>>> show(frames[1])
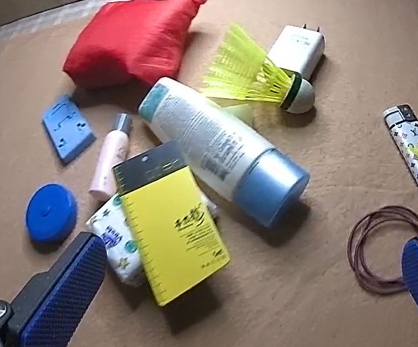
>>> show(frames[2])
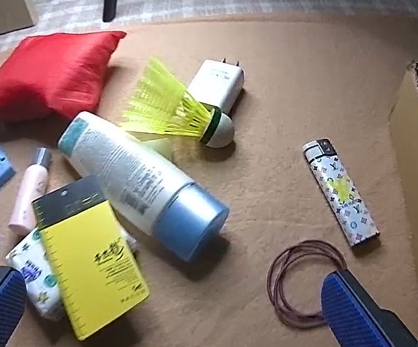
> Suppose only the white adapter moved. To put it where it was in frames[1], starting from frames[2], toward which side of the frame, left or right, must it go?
Right
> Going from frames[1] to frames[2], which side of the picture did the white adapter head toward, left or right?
Left
